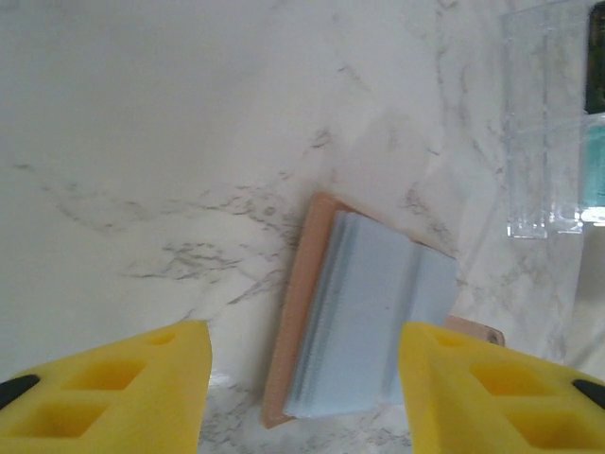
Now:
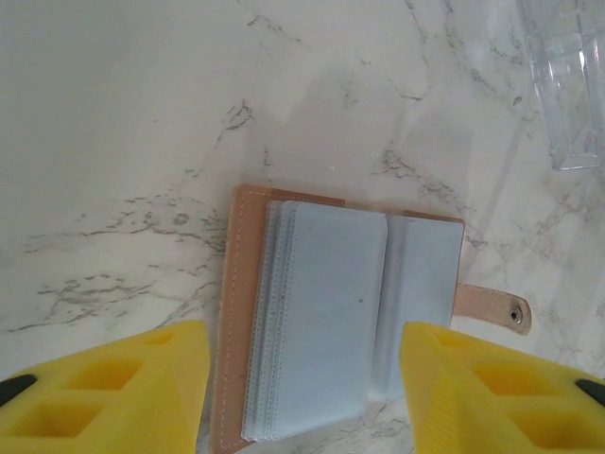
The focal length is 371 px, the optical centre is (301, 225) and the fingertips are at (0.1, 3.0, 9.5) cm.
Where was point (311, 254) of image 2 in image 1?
[361, 260]
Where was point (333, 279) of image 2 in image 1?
[372, 284]
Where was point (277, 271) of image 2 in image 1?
[335, 269]
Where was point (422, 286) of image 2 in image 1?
[426, 306]
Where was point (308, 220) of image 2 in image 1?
[364, 231]
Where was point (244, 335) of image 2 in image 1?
[300, 319]
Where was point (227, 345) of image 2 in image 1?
[287, 326]
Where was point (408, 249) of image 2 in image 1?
[423, 272]
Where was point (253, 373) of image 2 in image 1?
[303, 354]
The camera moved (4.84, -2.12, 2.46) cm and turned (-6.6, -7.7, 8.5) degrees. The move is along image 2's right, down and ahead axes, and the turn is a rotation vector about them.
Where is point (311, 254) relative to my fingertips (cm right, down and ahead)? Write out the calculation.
Match in image 1: (361, 260)
Lens distortion: small
Corrected for the turn = (361, 260) rotated by (6.6, 7.7, -8.5) degrees = (415, 204)
Parallax in x = 415 − 311 = 104 px
Pixels from centre = 415 − 301 = 114 px
Depth = (focal length × move right − pixels from centre × move ahead) ÷ parallax = (371 × 4.84 − 114 × 2.46) ÷ 104 = (1795.64 − 280.44) ÷ 104 = 1515.2 ÷ 104 = 14.6 cm
Right of the camera = (x − centre x) × depth ÷ focal length = (311 − 301) × 14.6 ÷ 371 = 0.4 cm
Down from the camera = (y − centre y) × depth ÷ focal length = (254 − 225) × 14.6 ÷ 371 = 1.1 cm
Offset = (right, down, depth) − fingertips = (0.4, 1.1, 14.6) − (0.1, 3.0, 9.5) = (0.3, -1.9, 5.1) cm
Would the fingertips close on that exact spot? no
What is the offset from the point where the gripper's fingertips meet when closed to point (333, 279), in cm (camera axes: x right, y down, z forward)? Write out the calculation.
Match in image 1: (372, 284)
Lens distortion: small
Corrected for the turn = (372, 284) rotated by (6.6, 7.7, -8.5) degrees = (429, 227)
Parallax in x = 429 − 333 = 96 px
Pixels from centre = 429 − 301 = 128 px
Depth = (focal length × move right − pixels from centre × move ahead) ÷ parallax = (371 × 4.84 − 128 × 2.46) ÷ 96 = (1795.64 − 314.88) ÷ 96 = 1480.76 ÷ 96 = 15.4 cm
Right of the camera = (x − centre x) × depth ÷ focal length = (333 − 301) × 15.4 ÷ 371 = 1.3 cm
Down from the camera = (y − centre y) × depth ÷ focal length = (279 − 225) × 15.4 ÷ 371 = 2.2 cm
Offset = (right, down, depth) − fingertips = (1.3, 2.2, 15.4) − (0.1, 3.0, 9.5) = (1.2, -0.8, 5.9) cm
Would the fingertips close on that exact spot? no
